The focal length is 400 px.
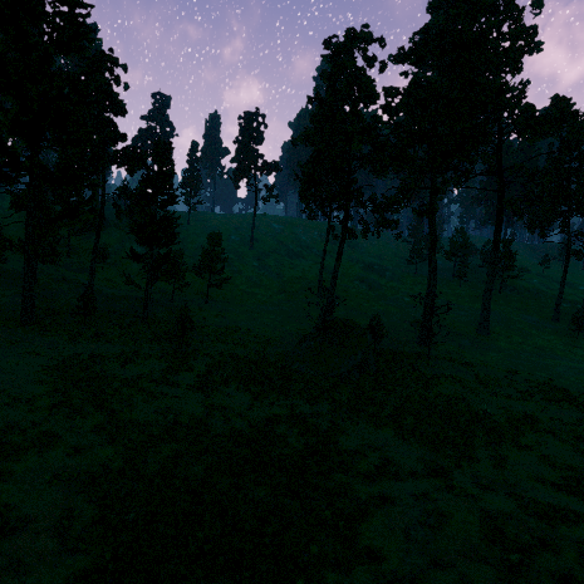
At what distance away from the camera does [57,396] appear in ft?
63.6

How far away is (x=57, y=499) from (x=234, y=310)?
3486 cm

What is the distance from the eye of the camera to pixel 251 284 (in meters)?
60.2

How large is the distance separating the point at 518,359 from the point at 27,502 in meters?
39.4

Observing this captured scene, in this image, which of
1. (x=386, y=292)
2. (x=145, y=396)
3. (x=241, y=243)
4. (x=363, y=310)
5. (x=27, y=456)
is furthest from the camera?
(x=241, y=243)

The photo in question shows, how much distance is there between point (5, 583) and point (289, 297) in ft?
160

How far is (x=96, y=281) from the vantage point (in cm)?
4708

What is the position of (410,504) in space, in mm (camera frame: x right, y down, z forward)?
(3810, 7013, 14243)

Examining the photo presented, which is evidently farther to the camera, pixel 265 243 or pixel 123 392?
pixel 265 243

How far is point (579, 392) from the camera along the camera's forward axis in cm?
3119

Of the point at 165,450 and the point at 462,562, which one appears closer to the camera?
the point at 462,562

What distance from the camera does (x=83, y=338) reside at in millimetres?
29112

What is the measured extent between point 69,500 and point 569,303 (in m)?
71.3

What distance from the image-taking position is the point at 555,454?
21634 mm

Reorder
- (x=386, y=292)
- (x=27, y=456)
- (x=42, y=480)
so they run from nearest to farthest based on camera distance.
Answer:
(x=42, y=480), (x=27, y=456), (x=386, y=292)

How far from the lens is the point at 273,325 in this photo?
4319 cm

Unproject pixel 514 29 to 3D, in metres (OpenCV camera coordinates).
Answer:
(22.16, -26.59, 42.04)

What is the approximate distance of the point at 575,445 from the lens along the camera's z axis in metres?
22.6

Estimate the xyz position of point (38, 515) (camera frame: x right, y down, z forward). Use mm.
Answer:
(-7712, 6759, 11724)

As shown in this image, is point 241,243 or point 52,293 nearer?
point 52,293

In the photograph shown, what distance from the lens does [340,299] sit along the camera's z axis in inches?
2269

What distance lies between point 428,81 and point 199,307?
31.7 metres

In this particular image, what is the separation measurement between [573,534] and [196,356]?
77.0 feet
